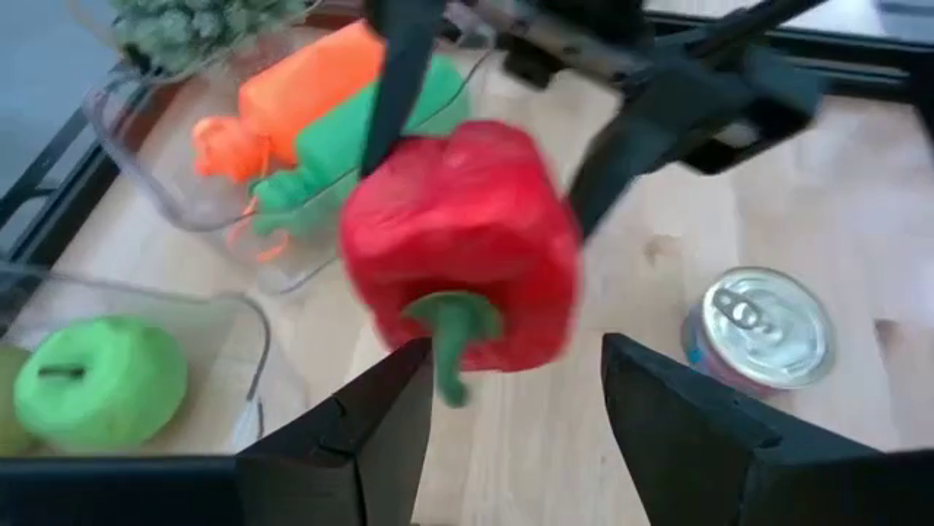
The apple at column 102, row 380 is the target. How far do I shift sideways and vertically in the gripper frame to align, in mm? To line the gripper up with the apple at column 102, row 380 in its own frame, it should move 207 millimeters to the left and 86 millimeters down.
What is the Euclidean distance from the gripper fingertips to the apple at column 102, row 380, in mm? It's 253 millimeters.
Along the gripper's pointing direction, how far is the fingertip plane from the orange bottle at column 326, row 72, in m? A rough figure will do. 0.30 meters more.
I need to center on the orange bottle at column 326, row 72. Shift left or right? It's left for the orange bottle at column 326, row 72.
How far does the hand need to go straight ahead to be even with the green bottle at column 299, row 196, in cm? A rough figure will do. The green bottle at column 299, row 196: 23 centimeters.
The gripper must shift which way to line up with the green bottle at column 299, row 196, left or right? From what I can see, left.
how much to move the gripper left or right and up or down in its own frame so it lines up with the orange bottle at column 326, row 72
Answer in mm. It's 124 millimeters to the left and 74 millimeters up.
